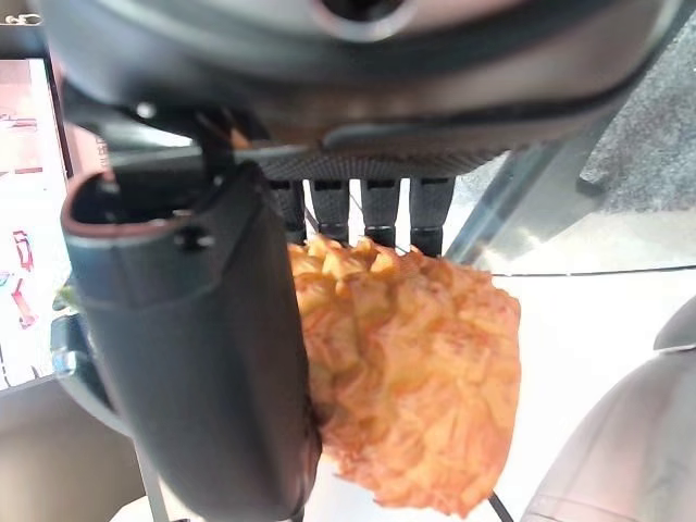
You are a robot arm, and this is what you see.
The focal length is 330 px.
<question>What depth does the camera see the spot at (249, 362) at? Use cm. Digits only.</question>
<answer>5.2</answer>
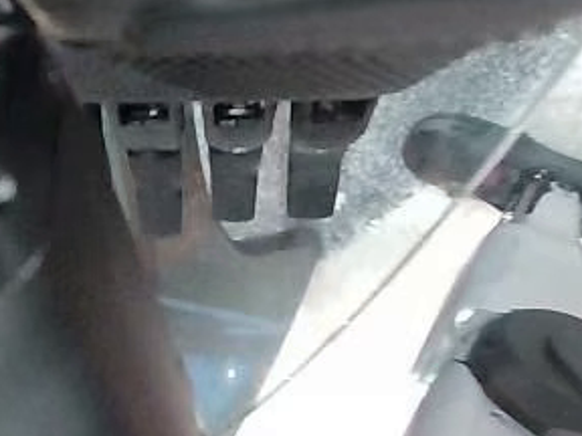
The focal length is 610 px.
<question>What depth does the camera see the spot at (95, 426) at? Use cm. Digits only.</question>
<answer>5.3</answer>
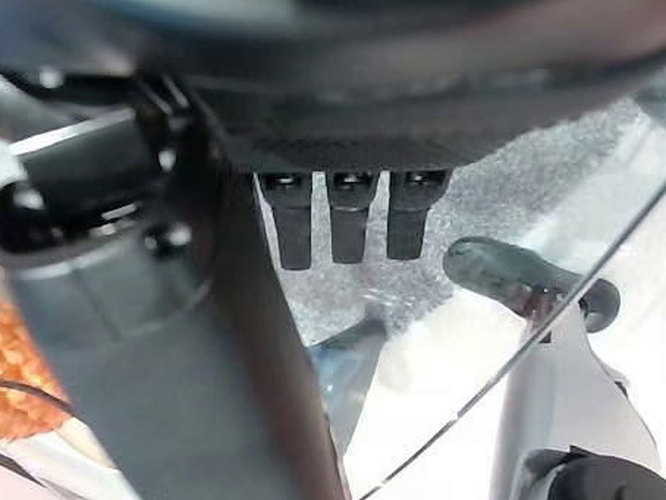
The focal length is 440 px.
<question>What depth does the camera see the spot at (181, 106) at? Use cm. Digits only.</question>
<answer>5.3</answer>
